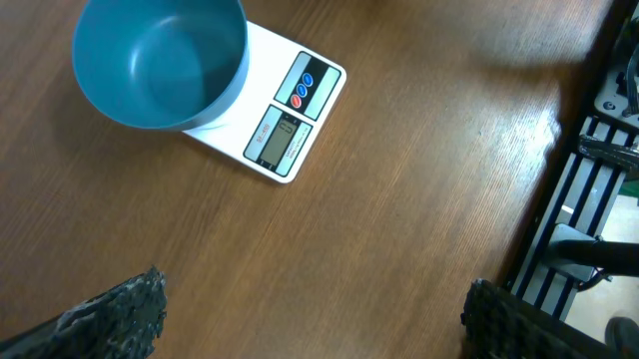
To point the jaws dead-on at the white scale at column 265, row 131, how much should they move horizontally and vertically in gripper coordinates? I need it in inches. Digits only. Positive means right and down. (-2.5, 1.5)
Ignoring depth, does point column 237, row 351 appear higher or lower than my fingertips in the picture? lower
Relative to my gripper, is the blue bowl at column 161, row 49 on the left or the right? left
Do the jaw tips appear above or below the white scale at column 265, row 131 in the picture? below
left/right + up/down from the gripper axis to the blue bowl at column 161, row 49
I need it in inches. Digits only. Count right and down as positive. (-7.1, -1.8)
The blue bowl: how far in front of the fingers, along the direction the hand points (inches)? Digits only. 12.6
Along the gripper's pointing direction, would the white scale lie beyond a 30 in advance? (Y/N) N
